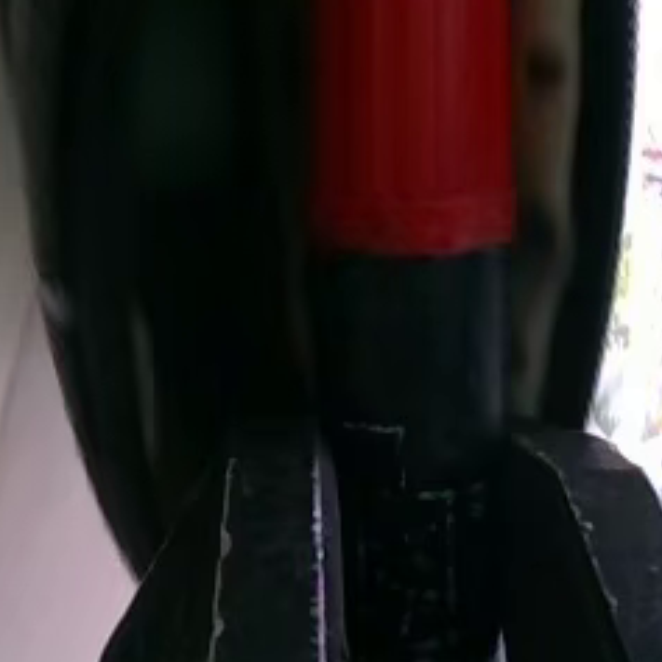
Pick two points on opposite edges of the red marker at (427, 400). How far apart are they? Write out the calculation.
True size ≈ 1.5 cm
Edge pixels: (322, 400), (501, 400)
Size in the image = 501 - 322 = 179 px
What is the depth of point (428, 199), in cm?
8.6
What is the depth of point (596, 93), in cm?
9.2
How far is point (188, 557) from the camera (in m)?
0.070
